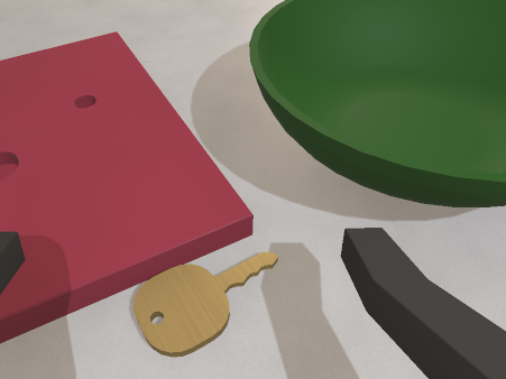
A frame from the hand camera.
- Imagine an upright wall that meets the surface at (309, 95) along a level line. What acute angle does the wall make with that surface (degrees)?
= 54
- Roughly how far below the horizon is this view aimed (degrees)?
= 46
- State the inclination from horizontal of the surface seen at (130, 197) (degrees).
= 0
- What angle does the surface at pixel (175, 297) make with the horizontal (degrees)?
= 0
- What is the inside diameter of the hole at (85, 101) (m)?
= 0.010
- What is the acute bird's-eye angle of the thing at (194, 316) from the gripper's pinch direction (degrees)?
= 30
